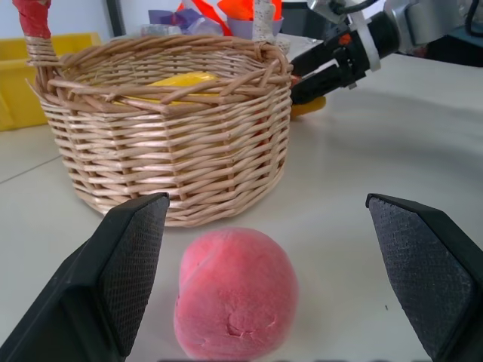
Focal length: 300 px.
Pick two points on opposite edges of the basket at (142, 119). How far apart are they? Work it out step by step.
Actual size ≈ 17.8 cm
Edge pixels: (40, 100), (286, 147)
Size in the image = √((286 - 40)² + (147 - 100)²) = 250 px
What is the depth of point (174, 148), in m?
0.180
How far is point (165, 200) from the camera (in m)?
0.100
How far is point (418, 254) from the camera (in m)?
0.075
